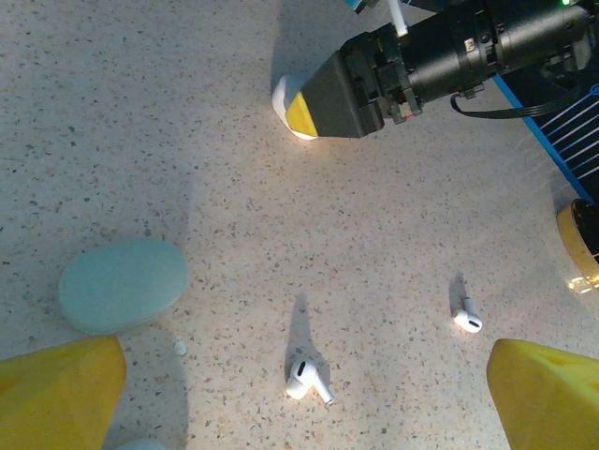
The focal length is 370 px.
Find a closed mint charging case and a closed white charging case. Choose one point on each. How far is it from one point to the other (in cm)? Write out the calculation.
Closed mint charging case: at (122, 284), depth ≈ 17.6 cm
Closed white charging case: at (280, 96), depth ≈ 31.3 cm
Gap across the image ≈ 15.6 cm
Depth gap = 31.3 − 17.6 = 13.7 cm
Distance = √(gap across the image² + depth gap²) = √(15.6² + 13.7²) = 20.8 cm
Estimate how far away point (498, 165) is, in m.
0.488
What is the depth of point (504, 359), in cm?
8.3
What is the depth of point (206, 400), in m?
0.191
